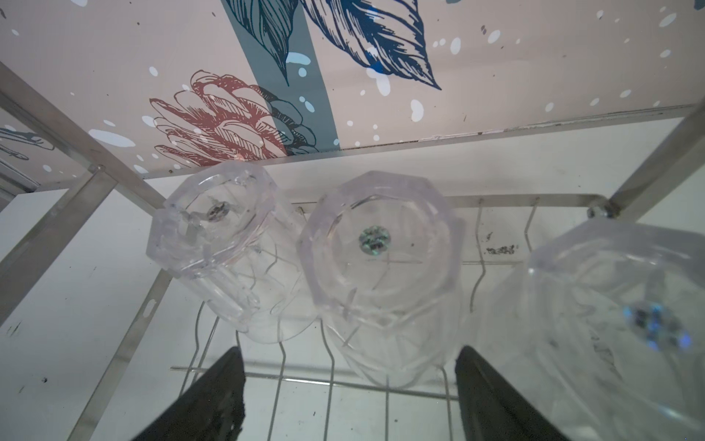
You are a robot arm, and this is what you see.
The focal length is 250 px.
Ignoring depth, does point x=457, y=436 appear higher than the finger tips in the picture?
No.
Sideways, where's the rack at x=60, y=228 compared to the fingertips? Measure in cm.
Left by 15.9 cm.
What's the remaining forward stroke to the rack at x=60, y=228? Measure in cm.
5.9 cm.
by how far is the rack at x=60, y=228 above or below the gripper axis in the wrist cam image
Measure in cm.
Up by 2.1 cm.
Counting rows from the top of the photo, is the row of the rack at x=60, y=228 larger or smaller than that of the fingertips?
Smaller.
